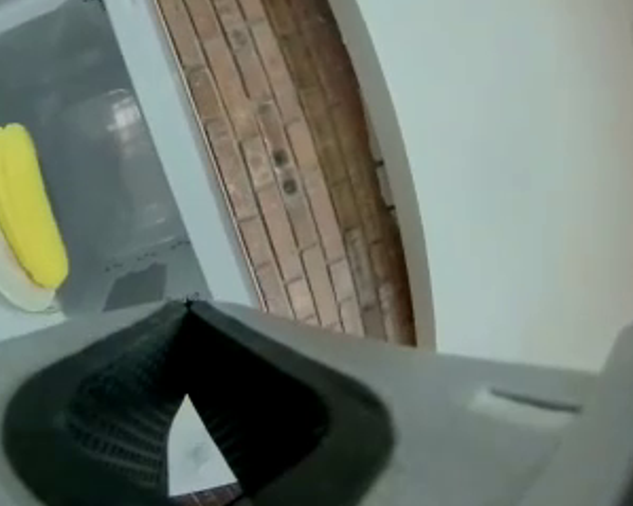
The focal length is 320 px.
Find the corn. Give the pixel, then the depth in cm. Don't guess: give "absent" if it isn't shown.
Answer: [22, 204], 18 cm
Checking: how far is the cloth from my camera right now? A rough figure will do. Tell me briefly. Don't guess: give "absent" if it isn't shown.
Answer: absent
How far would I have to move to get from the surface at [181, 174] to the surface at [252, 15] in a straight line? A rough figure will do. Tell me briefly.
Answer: Roughly 59 cm.
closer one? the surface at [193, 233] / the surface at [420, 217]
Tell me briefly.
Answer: That's the surface at [193, 233].
